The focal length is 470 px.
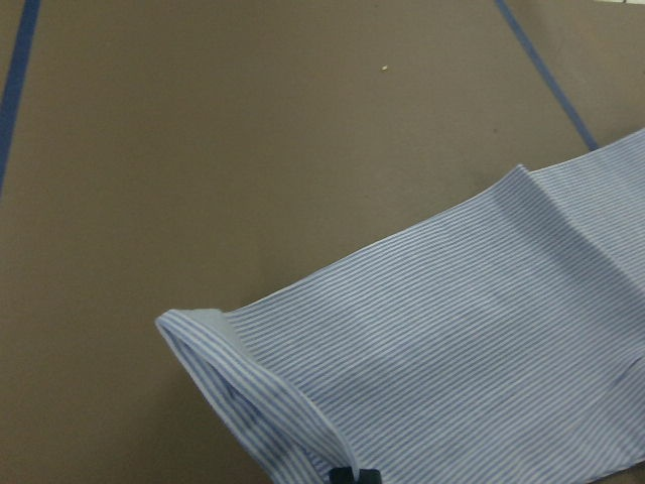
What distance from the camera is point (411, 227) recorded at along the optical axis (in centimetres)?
27.2

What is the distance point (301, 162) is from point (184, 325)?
0.454 feet

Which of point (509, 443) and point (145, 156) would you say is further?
point (145, 156)

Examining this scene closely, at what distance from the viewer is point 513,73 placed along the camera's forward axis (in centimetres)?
37.5

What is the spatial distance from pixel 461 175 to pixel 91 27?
0.27m

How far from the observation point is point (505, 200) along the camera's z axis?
0.972 ft

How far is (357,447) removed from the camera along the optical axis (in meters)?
0.20

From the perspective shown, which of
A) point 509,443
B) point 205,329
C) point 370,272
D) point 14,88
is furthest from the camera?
point 14,88

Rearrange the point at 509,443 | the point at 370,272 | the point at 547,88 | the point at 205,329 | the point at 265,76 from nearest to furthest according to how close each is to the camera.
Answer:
the point at 205,329, the point at 509,443, the point at 370,272, the point at 265,76, the point at 547,88

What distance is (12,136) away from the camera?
0.839ft

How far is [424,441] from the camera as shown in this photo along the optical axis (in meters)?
0.21

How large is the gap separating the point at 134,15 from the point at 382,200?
221 mm

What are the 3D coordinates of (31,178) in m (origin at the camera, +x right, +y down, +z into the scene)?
(-0.152, -0.034, 0.244)

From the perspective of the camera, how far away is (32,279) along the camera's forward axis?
215 mm

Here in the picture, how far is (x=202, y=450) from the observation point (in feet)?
0.63

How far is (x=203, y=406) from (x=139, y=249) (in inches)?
3.34

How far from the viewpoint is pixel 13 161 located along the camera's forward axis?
0.25m

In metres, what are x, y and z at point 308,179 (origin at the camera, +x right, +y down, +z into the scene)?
(-0.008, -0.038, 0.278)

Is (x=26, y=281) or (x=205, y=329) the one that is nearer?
(x=205, y=329)

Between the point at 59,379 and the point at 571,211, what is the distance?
297 mm

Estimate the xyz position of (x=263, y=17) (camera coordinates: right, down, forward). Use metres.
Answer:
(-0.045, -0.172, 0.355)

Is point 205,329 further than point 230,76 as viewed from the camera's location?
No

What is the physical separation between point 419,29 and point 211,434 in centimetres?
34.2
